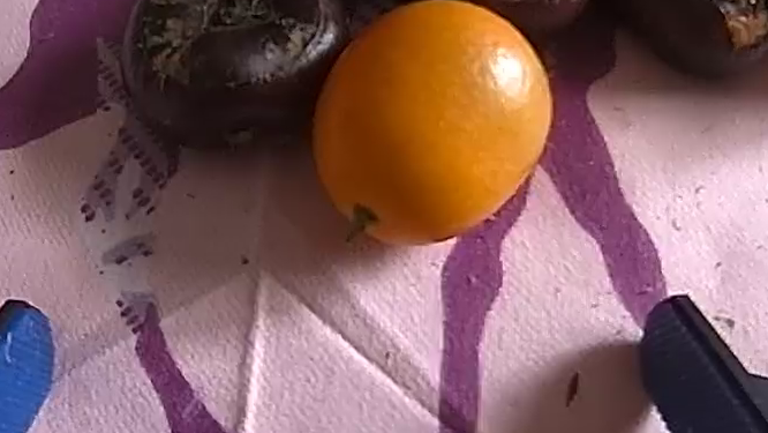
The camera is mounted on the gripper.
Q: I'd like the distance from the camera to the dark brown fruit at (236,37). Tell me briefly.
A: Maybe 120 mm.
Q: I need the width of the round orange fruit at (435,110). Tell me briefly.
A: Maybe 39 mm.
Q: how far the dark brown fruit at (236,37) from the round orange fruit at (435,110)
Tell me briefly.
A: About 39 mm, straight-line.
